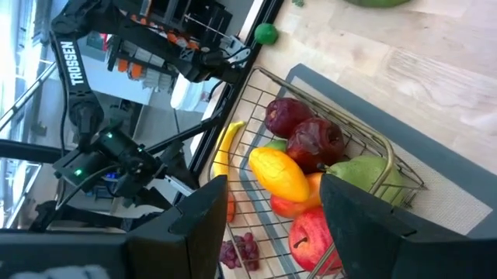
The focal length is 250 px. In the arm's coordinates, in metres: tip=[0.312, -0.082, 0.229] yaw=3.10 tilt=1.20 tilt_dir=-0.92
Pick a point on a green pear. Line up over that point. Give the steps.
Green pear: pixel (361, 172)
Going straight down, the gripper lands at: (488, 223)
Gap right in the image: about -0.065 m
Gap up in the image: about 0.052 m
Image right, in the arm's axes = (cos(yaw), sin(yaw)) = (cos(3.10), sin(3.10)) = (-0.999, 0.042)
Image up, in the arm's axes = (-sin(yaw), cos(yaw)) = (-0.042, -0.999)
Move = gap right * image right + gap up * image up = -0.065 * (-0.999, 0.042) + 0.052 * (-0.042, -0.999) = (0.063, -0.055) m
Target = tip + move = (0.312, -0.082) + (0.063, -0.055) = (0.375, -0.137) m
Distance to move = sqrt(0.063^2 + (-0.055)^2) = 0.084 m
Already lined up (within 0.02 m)? 0.084 >= 0.02, so no
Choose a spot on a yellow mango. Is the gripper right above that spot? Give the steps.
Yellow mango: pixel (280, 174)
Going straight down, the gripper lands at: (488, 223)
Gap right in the image: about -0.154 m
Gap up in the image: about 0.068 m
Image right, in the arm's axes = (cos(yaw), sin(yaw)) = (cos(3.10), sin(3.10)) = (-0.999, 0.042)
Image up, in the arm's axes = (-sin(yaw), cos(yaw)) = (-0.042, -0.999)
Move = gap right * image right + gap up * image up = -0.154 * (-0.999, 0.042) + 0.068 * (-0.042, -0.999) = (0.151, -0.074) m
Target = tip + move = (0.312, -0.082) + (0.151, -0.074) = (0.463, -0.156) m
Distance to move = sqrt(0.151^2 + (-0.074)^2) = 0.168 m
Lined up (within 0.02 m)? 0.168 >= 0.02, so no
